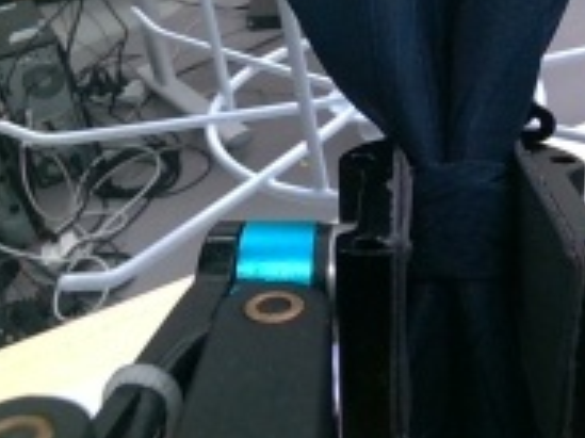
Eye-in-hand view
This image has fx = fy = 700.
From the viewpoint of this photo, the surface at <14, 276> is 147.2 cm away.
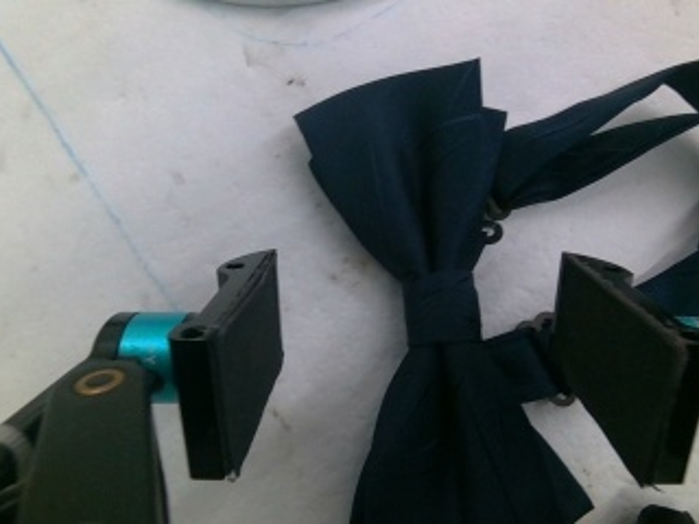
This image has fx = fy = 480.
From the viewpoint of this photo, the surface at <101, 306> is 12.4 cm away.
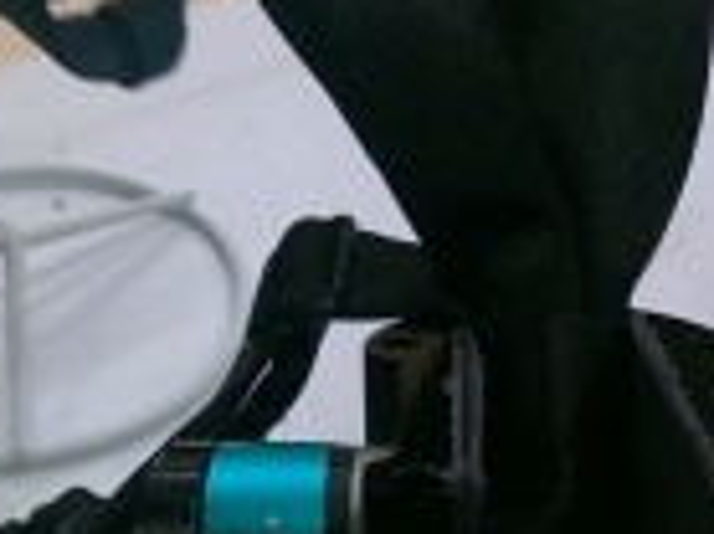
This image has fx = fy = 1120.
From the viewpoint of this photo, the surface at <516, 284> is 10.3 cm away.
